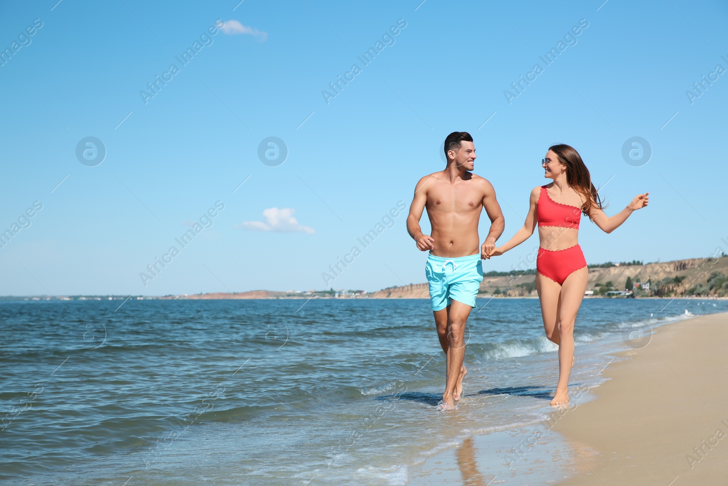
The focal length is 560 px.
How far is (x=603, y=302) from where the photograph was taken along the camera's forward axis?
7900cm

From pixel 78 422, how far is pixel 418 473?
12.8ft

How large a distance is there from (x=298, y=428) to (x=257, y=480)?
1681 mm

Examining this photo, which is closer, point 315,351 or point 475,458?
point 475,458

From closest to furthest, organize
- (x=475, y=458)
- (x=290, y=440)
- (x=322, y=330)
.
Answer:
(x=475, y=458) → (x=290, y=440) → (x=322, y=330)

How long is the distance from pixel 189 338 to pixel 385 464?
49.8 ft

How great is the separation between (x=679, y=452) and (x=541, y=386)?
3.49 meters

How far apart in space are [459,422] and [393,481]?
1583mm

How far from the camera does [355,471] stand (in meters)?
3.39

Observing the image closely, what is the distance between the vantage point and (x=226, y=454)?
4.14 m

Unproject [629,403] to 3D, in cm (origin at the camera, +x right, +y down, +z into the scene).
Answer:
(213, 129, 450)

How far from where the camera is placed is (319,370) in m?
8.91

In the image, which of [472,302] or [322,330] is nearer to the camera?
[472,302]

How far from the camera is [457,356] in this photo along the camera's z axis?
516cm

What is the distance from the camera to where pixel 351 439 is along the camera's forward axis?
436 centimetres

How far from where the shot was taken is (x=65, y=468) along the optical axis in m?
4.13

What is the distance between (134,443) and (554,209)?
416 cm

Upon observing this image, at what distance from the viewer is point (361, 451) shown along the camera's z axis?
3889 millimetres

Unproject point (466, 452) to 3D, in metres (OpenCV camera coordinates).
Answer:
(0.66, 1.34, 3.59)

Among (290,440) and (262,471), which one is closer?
(262,471)

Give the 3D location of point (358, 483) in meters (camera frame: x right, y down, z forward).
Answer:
(-0.03, 1.35, 3.13)

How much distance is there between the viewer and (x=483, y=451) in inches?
140

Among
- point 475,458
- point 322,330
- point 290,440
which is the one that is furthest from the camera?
point 322,330
